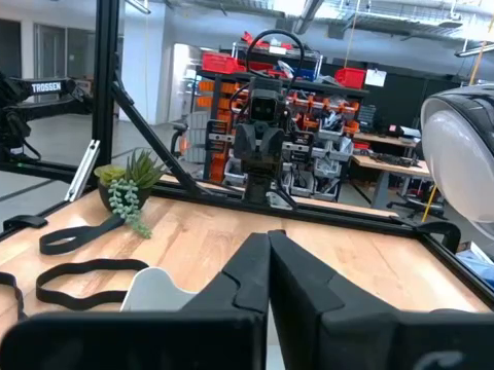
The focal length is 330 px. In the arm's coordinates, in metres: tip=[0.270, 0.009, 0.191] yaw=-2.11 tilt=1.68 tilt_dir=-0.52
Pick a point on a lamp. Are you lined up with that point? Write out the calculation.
Lamp: at (491, 130)
Spot straight below the gripper: below the image
Gap right in the image ≈ 0.161 m
Gap up in the image ≈ 0.128 m
Image right, in the arm's axes = (cos(yaw), sin(yaw)) = (cos(-2.11), sin(-2.11)) = (-0.513, -0.858)
Image up, in the arm's axes = (-sin(yaw), cos(yaw)) = (0.858, -0.513)
Move = gap right × image right + gap up × image up = 0.161 × (-0.513, -0.858) + 0.128 × (0.858, -0.513) = (0.027, -0.204) m
Target = tip + move = (0.270, 0.009) + (0.027, -0.204) = (0.297, -0.195) m
Length of the move = √(0.027² + (-0.204)²) = 0.206 m
Lined up (within 0.02 m)? 0.206 ≥ 0.02, so no
